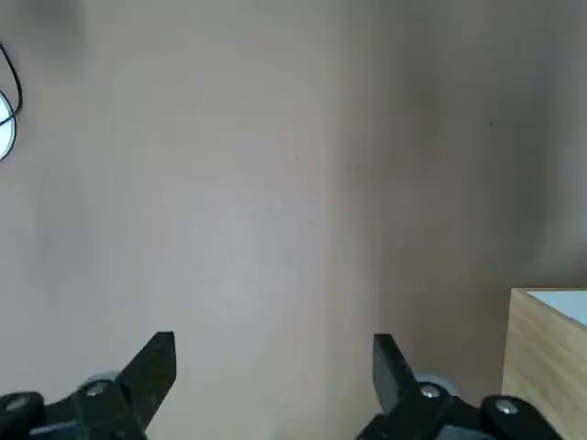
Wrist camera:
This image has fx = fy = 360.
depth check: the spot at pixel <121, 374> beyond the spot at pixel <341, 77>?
No

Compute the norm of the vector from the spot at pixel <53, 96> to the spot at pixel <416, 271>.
About 0.64 metres.

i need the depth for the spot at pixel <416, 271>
Looks like 0.58 metres.

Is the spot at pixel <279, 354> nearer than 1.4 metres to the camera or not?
Yes

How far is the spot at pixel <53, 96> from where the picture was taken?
0.56 metres from the camera.

